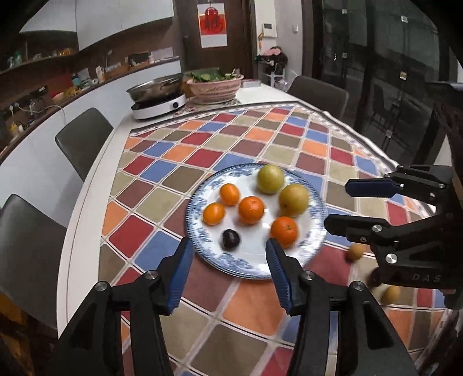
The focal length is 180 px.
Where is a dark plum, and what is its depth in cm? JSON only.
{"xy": [231, 239], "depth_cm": 22.3}
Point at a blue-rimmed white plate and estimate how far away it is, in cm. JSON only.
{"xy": [313, 228], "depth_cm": 23.5}
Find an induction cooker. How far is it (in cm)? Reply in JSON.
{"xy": [158, 99], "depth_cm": 59.7}
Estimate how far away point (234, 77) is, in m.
0.651
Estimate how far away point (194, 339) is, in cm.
15.3
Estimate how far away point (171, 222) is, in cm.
27.4
